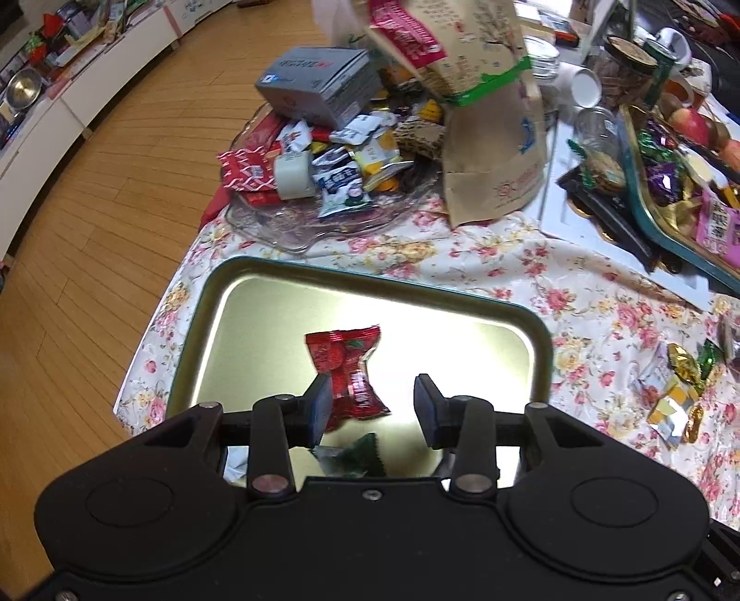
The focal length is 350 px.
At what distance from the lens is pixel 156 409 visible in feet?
0.895

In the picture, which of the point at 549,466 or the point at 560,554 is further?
the point at 549,466

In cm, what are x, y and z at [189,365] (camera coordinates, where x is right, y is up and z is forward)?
(-16.5, -5.8, 27.6)

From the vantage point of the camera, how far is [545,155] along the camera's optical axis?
30.5 centimetres

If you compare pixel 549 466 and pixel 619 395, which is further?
pixel 619 395

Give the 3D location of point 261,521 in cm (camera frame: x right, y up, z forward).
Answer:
(-2.0, -3.9, 4.9)

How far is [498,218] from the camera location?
31.2 cm

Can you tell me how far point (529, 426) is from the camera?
0.082 metres

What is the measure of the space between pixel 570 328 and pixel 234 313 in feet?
1.007

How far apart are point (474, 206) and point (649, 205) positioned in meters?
0.176

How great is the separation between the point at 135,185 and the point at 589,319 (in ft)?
3.787

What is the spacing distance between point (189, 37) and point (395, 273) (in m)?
2.058

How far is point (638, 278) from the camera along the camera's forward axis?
0.839 feet

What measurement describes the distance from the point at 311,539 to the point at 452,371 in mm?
235

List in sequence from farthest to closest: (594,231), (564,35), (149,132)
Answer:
(149,132) → (564,35) → (594,231)

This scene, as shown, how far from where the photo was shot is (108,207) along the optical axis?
824 millimetres

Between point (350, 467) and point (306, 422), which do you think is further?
point (350, 467)

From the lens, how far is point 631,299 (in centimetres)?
27.2

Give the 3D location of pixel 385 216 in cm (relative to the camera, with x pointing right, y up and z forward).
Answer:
(1.1, 7.8, 30.9)

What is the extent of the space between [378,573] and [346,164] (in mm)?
343

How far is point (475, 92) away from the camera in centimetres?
22.1

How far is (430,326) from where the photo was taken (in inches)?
11.10

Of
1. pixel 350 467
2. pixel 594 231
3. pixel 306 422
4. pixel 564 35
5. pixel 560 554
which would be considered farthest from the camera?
pixel 564 35
